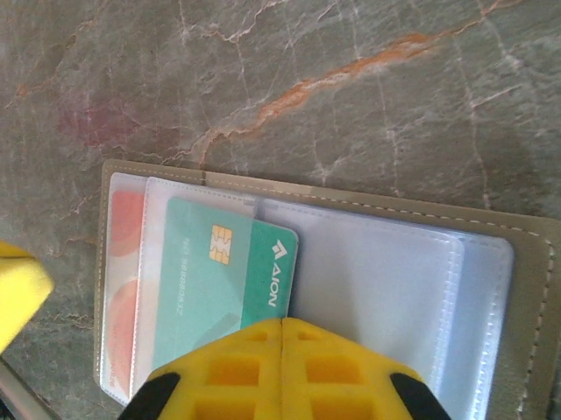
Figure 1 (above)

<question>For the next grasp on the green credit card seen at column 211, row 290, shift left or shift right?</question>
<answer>Left.</answer>
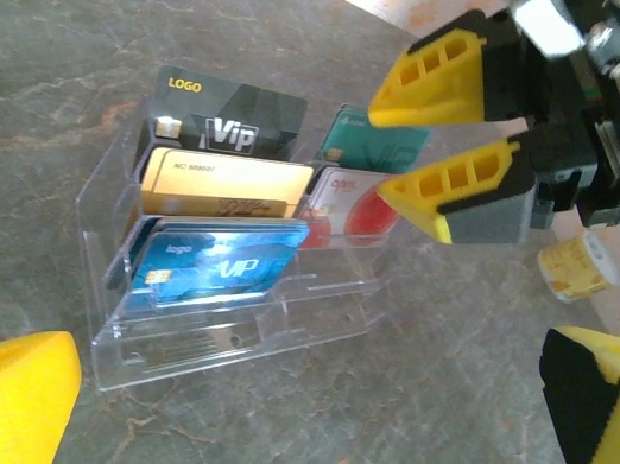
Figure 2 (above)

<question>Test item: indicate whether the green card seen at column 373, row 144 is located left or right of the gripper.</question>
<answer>Right.</answer>
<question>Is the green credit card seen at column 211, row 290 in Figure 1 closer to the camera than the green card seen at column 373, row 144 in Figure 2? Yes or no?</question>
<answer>Yes.</answer>
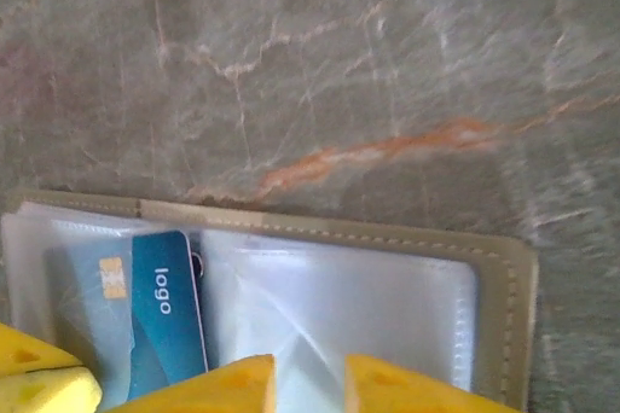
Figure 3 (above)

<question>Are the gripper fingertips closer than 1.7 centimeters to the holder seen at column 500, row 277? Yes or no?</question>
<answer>No.</answer>
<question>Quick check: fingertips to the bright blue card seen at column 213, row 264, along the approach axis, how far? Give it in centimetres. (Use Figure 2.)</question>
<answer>11.7 centimeters.</answer>
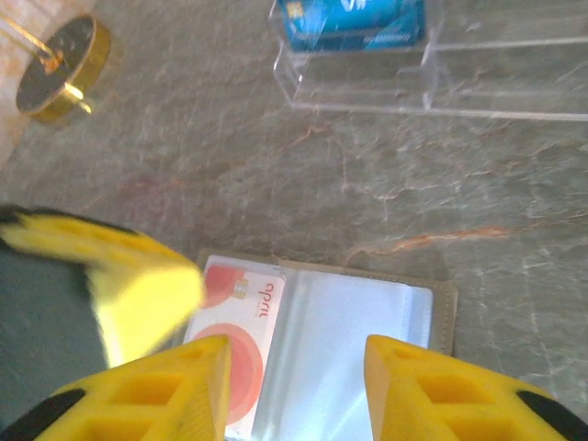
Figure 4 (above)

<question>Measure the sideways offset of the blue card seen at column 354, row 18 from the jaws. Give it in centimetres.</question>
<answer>3.2 centimeters to the right.</answer>
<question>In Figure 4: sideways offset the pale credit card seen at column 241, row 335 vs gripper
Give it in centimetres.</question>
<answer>3.3 centimeters to the left.</answer>
